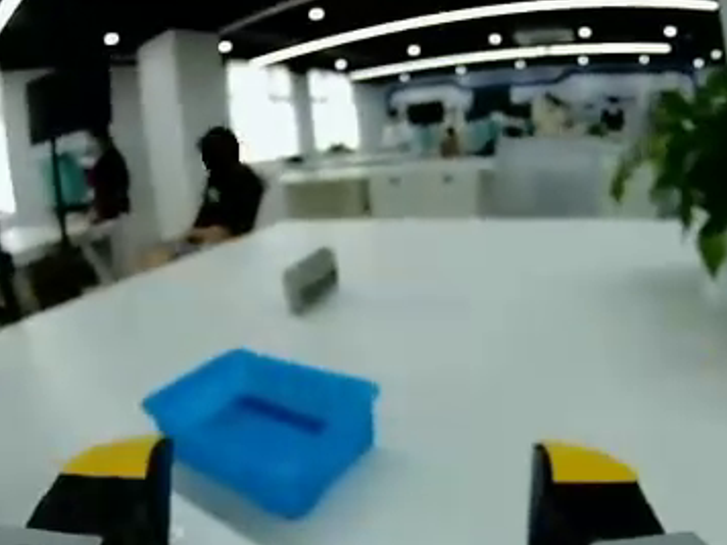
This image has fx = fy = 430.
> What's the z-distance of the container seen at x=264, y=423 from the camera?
~0.368 m
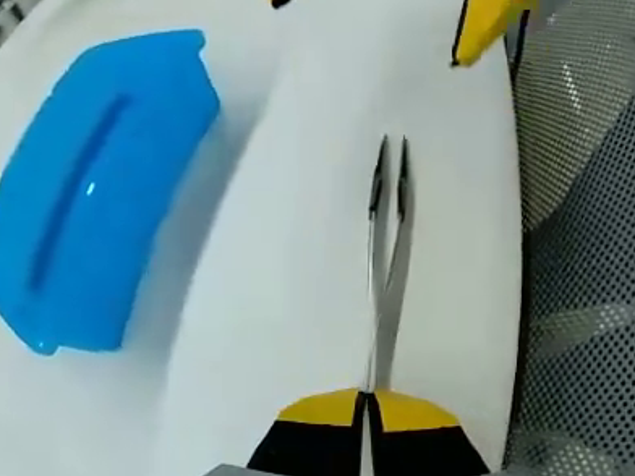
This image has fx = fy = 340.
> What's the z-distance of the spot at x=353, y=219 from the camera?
~0.151 m
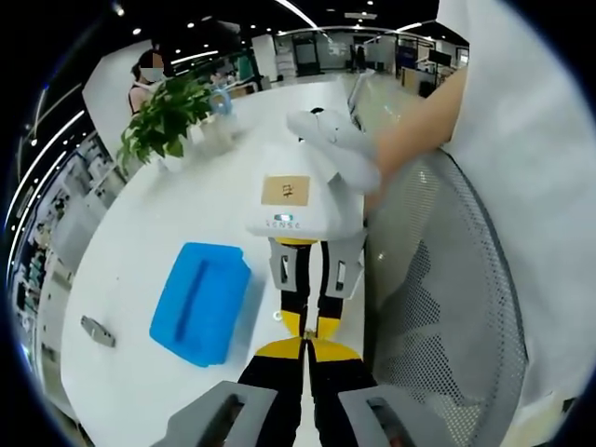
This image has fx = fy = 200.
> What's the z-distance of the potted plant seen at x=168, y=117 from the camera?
~0.379 m
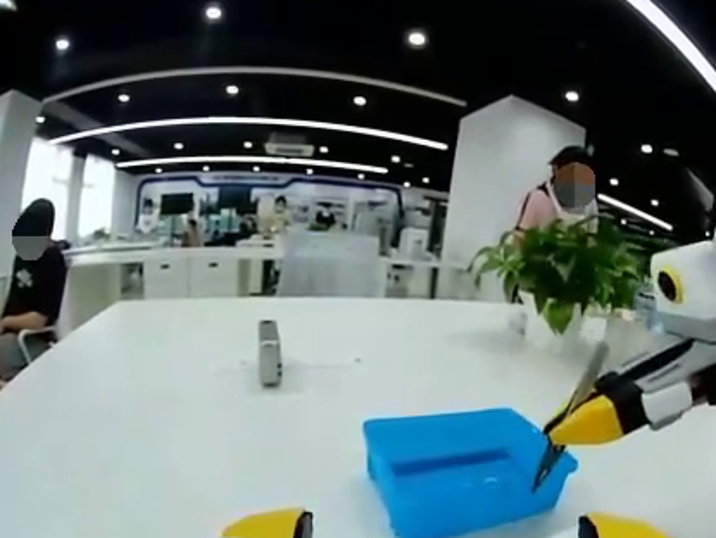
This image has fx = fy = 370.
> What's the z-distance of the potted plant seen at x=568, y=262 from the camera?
~0.625 m
